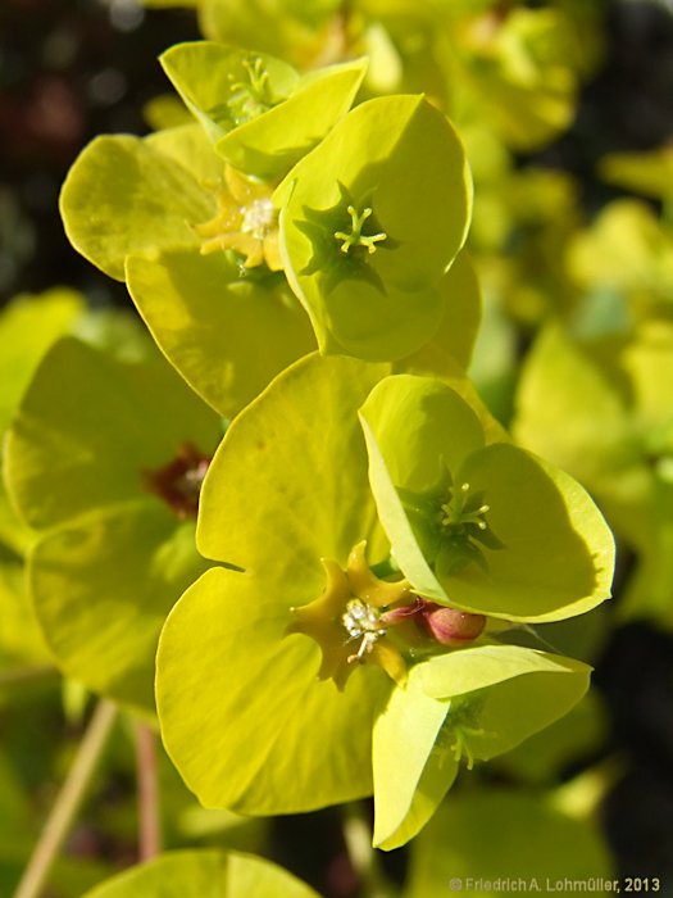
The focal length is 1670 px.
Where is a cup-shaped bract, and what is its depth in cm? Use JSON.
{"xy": [173, 266], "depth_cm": 7.8}
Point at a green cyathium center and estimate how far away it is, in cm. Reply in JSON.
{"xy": [344, 241], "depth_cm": 7.6}
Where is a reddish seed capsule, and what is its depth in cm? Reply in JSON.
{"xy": [451, 624], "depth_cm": 7.2}
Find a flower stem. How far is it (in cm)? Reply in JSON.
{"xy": [148, 793], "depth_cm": 10.3}
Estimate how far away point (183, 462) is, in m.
0.090
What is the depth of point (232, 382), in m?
0.075
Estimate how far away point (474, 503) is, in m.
0.076
